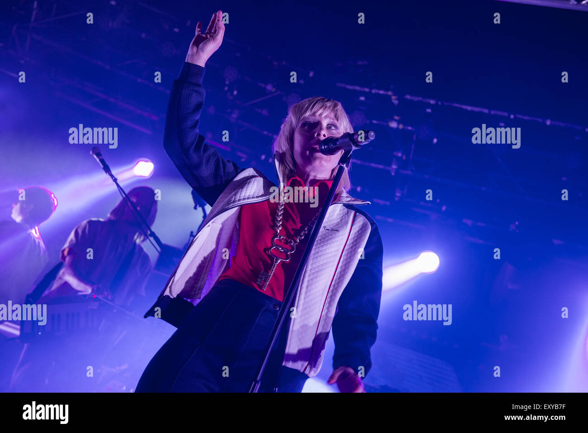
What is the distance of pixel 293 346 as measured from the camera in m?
1.60

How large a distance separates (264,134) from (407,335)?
3741 mm

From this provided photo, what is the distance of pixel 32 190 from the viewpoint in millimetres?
4668

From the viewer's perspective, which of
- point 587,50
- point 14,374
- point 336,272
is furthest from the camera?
point 587,50

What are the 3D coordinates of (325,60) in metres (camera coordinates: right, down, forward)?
(0.38, -1.88, 4.57)

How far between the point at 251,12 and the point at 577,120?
4127 millimetres

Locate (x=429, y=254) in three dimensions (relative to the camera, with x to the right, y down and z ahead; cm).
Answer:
(202, 56, 566)

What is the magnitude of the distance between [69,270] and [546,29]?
5746 millimetres

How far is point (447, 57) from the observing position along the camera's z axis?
174 inches

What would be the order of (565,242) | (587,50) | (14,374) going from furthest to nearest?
(565,242), (587,50), (14,374)

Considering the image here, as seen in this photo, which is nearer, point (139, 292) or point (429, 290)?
point (139, 292)

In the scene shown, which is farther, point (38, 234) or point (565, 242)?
point (565, 242)

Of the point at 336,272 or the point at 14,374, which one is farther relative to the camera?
the point at 14,374

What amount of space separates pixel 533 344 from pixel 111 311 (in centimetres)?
600

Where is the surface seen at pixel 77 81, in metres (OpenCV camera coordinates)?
(-2.79, -1.73, 4.89)

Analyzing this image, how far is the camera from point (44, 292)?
4.02 meters

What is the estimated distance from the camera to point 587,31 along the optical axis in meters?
4.08

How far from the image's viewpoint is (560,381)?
224 inches

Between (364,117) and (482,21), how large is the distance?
1604 mm

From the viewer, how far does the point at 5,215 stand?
4.59 meters

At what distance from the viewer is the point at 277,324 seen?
1314 millimetres

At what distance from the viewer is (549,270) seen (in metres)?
5.76
